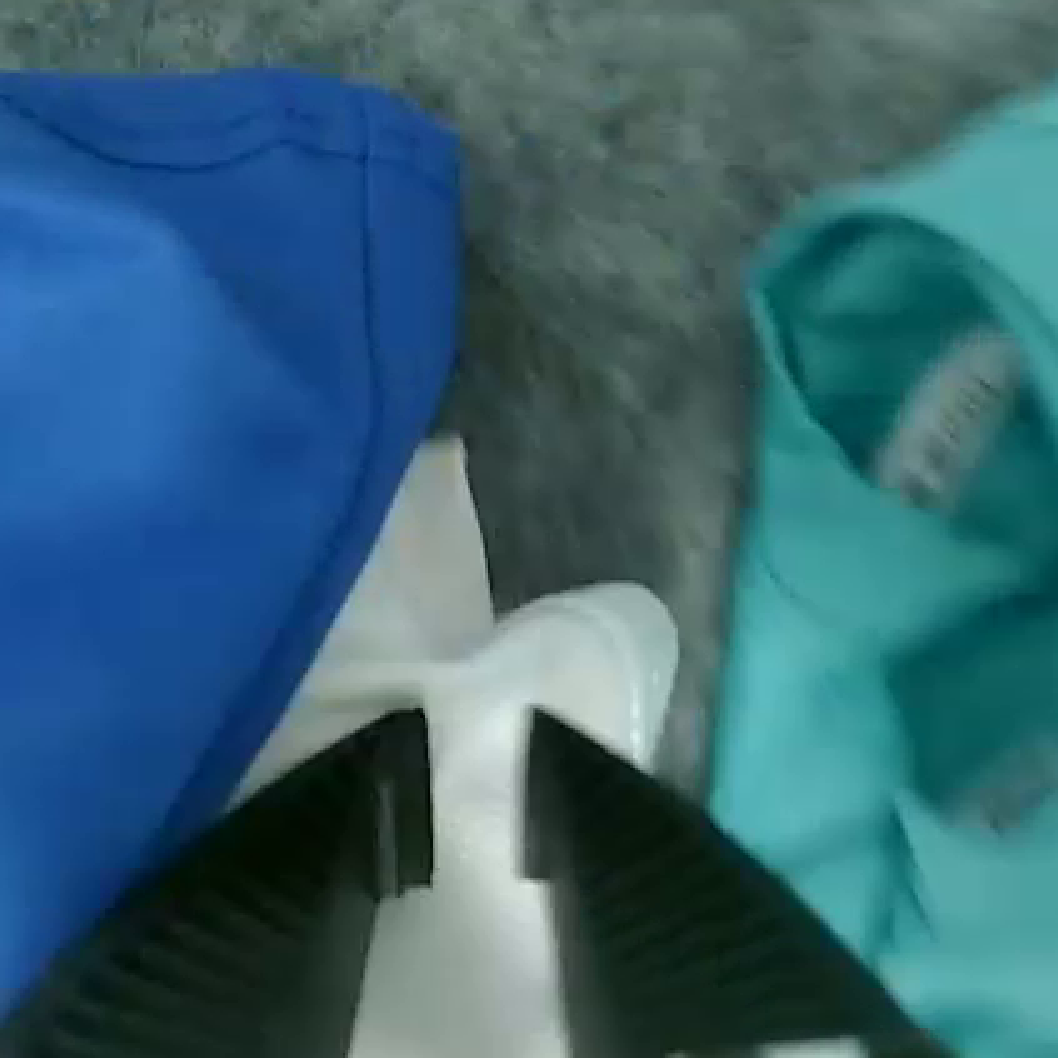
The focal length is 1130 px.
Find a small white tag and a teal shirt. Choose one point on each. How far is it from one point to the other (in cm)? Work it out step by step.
Small white tag: at (959, 408), depth ~ 14.8 cm
Teal shirt: at (1019, 611), depth ~ 15.0 cm
Difference across the image ~ 2.8 cm
Depth difference = 15.0 - 14.8 = 0.2 cm
Distance = sqrt(difference across the image**2 + depth difference**2) = sqrt(2.8**2 + 0.2**2) = 2.8 cm
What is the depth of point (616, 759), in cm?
11.8
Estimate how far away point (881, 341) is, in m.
0.149
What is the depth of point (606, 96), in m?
0.154
